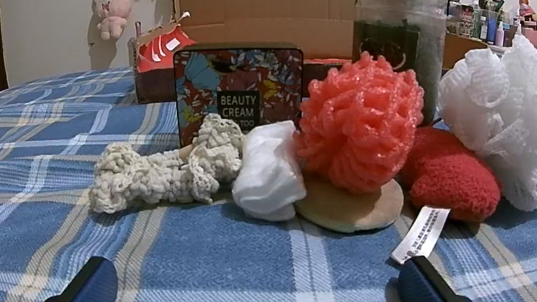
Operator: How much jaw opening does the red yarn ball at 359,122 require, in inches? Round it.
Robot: 2 inches.
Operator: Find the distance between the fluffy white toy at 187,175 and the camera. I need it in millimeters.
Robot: 149 millimeters.
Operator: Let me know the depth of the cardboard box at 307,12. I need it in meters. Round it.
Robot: 0.49 meters.
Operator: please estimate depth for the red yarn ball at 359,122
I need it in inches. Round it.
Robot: 5 inches.
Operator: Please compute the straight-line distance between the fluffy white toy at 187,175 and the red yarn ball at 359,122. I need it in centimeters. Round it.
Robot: 8 centimeters.
